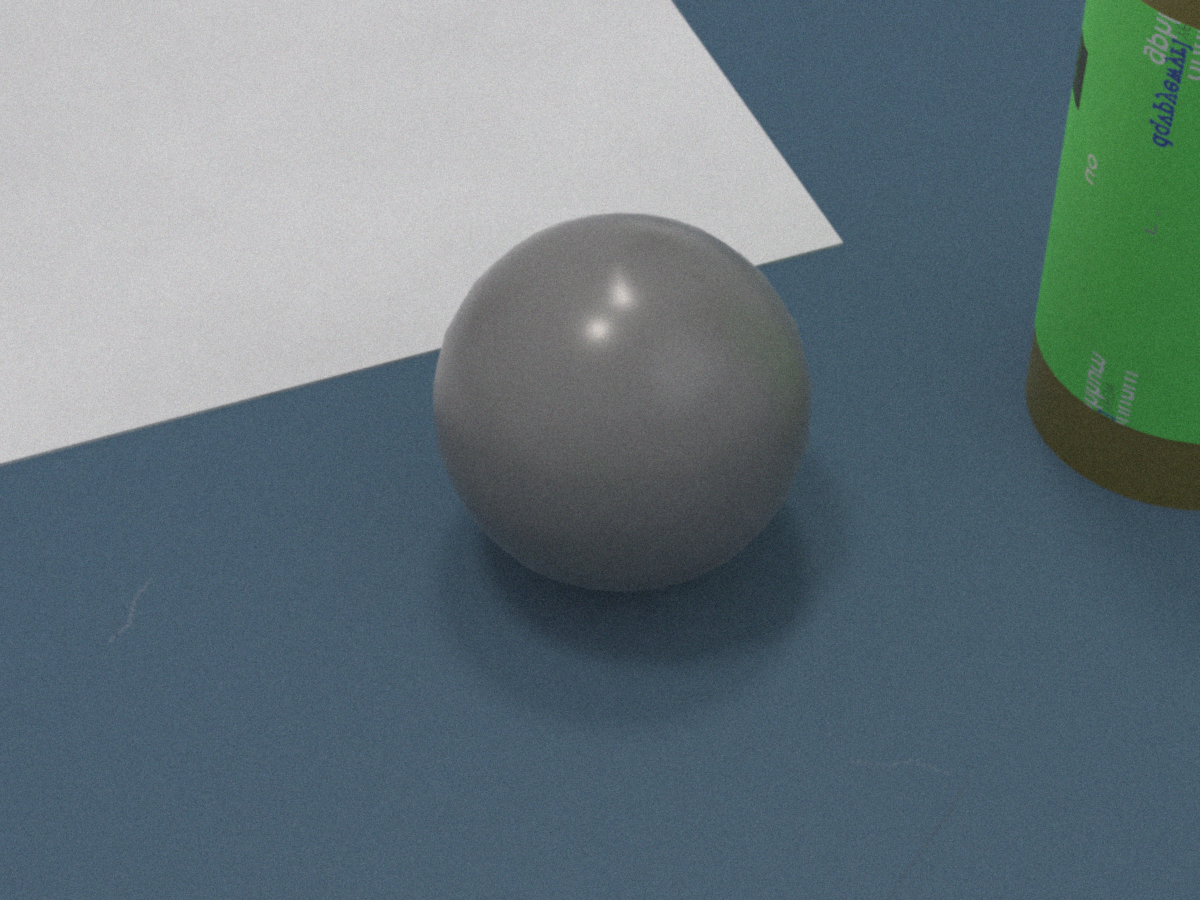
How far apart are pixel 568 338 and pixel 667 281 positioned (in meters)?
0.016

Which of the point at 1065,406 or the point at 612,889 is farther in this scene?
the point at 1065,406

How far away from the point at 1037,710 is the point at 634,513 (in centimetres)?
6.8

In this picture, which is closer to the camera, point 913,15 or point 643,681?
point 643,681

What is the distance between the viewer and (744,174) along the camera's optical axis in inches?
14.75

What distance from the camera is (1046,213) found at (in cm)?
36.4

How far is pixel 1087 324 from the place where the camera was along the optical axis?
0.297 metres

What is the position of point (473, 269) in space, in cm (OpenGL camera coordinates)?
(-2.3, 3.3, -35.8)

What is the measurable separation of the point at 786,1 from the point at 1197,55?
6.84 inches

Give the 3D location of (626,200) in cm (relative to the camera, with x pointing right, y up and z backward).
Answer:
(0.5, 4.8, -37.0)

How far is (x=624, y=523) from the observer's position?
0.880 ft

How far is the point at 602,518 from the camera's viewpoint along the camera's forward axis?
26.8 centimetres

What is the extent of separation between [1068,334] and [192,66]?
0.201 metres

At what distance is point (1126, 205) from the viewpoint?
10.93 inches

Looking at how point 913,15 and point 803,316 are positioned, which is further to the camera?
point 913,15

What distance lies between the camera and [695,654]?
0.293 m

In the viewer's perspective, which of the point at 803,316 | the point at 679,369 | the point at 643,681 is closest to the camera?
the point at 679,369

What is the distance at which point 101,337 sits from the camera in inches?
13.71

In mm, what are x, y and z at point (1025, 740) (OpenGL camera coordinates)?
(61, -42, -279)

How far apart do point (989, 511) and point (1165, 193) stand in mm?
63

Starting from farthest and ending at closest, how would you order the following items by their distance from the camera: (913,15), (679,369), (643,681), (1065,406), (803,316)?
(913,15) > (803,316) > (1065,406) > (643,681) > (679,369)

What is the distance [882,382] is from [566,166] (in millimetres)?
84

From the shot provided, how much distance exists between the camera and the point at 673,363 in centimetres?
26.4
